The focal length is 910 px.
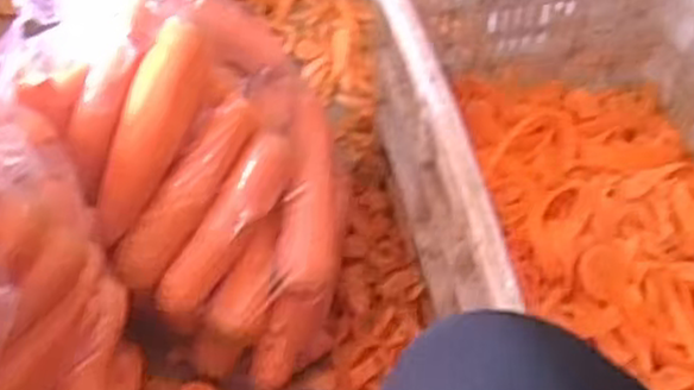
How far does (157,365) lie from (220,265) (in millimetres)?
144

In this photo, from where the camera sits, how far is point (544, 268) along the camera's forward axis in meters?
0.816

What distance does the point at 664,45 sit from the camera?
1.011 meters

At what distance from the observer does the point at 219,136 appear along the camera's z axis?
0.751 metres

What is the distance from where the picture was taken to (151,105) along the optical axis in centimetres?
72.1

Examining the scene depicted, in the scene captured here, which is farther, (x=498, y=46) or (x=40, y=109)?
(x=498, y=46)

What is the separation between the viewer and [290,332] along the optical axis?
2.581ft

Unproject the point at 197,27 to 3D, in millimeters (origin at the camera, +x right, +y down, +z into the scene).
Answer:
(-122, -137, 733)

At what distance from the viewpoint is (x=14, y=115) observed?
26.91 inches

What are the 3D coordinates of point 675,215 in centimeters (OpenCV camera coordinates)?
(31.4, 1.9, 88.3)

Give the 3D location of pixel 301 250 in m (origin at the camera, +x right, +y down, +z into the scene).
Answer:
(-0.040, 0.047, 0.800)

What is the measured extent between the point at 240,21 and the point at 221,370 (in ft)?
1.022

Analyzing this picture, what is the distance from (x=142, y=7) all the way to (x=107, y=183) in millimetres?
145

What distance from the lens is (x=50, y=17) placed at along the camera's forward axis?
80.0 cm

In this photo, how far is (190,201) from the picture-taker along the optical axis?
0.757 meters

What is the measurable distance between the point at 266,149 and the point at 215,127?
0.155ft

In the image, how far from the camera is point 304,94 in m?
0.821

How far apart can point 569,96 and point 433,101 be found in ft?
1.133

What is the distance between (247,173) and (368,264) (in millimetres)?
194
